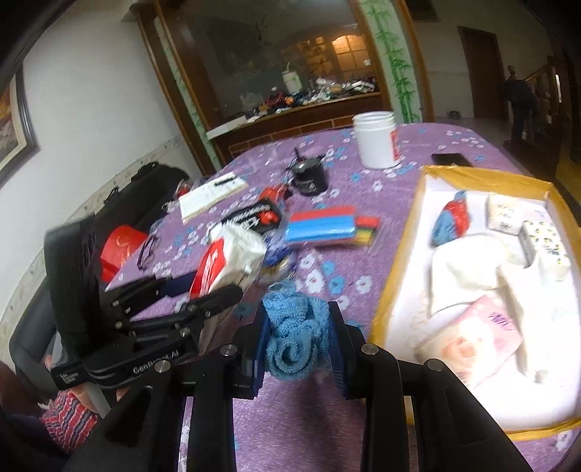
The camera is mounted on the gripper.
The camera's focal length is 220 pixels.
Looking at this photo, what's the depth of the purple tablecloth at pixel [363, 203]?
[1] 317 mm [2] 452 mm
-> 1
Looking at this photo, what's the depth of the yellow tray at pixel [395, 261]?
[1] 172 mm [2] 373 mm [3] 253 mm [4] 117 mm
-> 1
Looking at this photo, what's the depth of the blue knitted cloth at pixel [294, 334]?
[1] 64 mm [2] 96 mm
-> 2
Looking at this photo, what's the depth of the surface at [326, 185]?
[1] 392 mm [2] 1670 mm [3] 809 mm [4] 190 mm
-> 1
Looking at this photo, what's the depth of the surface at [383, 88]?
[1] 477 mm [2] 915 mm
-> 2
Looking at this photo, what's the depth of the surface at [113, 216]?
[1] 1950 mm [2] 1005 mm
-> 2
